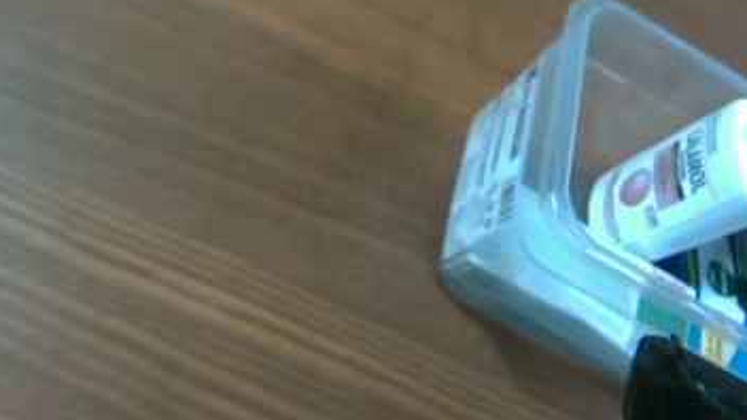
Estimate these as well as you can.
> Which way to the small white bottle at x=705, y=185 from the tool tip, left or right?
right
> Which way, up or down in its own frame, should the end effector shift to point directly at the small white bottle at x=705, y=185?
down
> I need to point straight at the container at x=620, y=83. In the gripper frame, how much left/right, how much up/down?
0.16m right, 0.06m down
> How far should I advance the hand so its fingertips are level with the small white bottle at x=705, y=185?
0.19m
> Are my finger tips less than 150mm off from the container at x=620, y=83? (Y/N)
N
